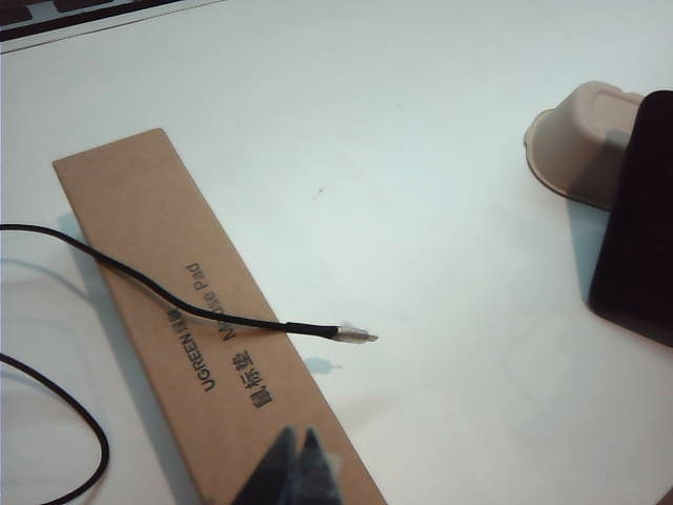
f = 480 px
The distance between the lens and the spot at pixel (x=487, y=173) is 41 cm.
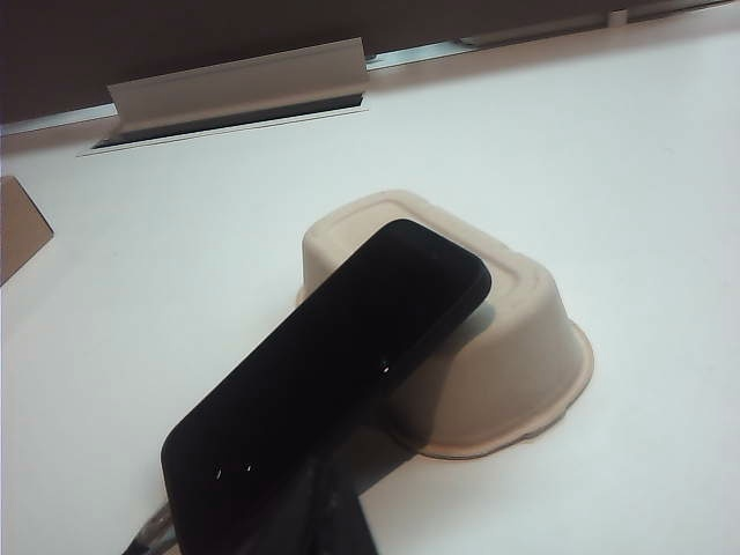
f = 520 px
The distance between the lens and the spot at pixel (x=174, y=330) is 35 cm.
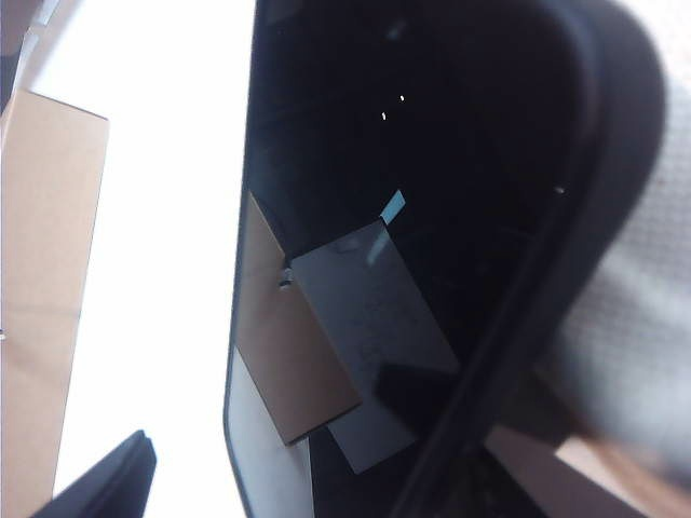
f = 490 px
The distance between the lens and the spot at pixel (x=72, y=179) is 37 cm.
